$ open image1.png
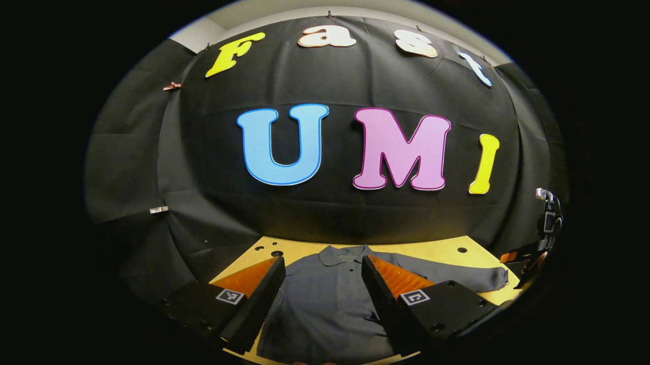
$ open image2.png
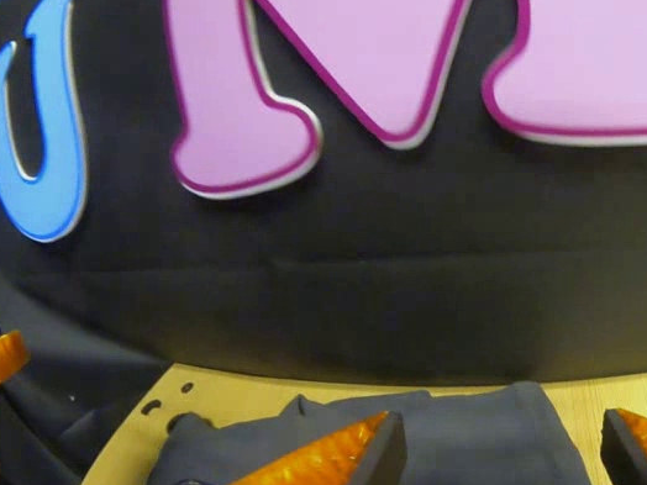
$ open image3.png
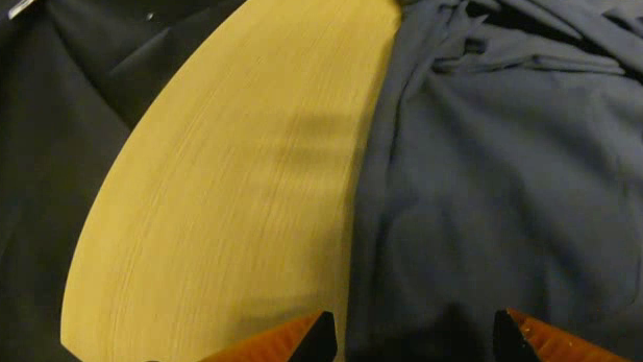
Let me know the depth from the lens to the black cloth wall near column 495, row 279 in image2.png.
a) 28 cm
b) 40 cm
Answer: a
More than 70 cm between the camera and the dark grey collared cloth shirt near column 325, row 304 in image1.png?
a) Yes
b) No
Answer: b
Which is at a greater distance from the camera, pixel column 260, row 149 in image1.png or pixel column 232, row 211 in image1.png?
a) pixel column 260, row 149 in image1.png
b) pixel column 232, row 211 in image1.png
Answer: b
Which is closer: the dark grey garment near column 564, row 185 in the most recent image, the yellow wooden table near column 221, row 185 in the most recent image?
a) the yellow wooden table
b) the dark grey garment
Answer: b
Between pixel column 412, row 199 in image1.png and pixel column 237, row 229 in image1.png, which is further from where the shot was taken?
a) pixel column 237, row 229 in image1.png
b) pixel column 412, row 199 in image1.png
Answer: a
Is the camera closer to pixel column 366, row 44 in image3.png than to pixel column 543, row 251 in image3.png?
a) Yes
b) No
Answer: b
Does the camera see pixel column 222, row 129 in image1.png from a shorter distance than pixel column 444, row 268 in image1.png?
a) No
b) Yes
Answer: a
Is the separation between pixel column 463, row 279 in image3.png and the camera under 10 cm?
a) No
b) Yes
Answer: a
